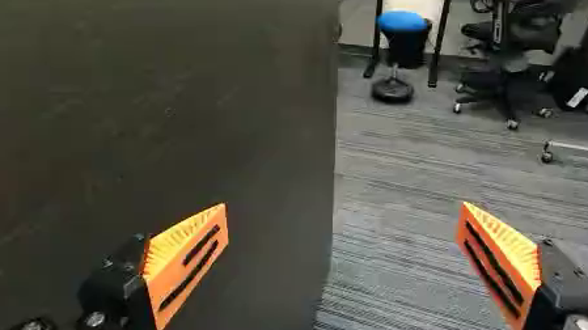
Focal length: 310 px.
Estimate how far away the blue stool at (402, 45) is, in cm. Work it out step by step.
Real size ≈ 60.7 cm
Edge pixels: (398, 102), (405, 10)
Size in pixels = √((405 − 398)² + (102 − 10)²) = 92 px
Distance from the camera = focal length × real size / size in pixels = 310 × 60.7 / 92 = 204.5 cm
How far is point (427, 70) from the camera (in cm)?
288.9
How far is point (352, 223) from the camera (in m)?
1.333
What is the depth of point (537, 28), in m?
1.840
